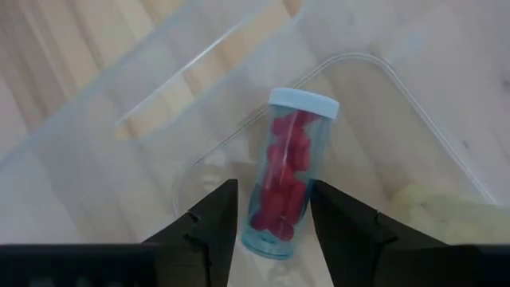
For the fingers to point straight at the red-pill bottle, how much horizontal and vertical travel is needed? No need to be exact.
right 0 cm, then up 1 cm
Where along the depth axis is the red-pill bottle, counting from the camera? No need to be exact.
10 cm
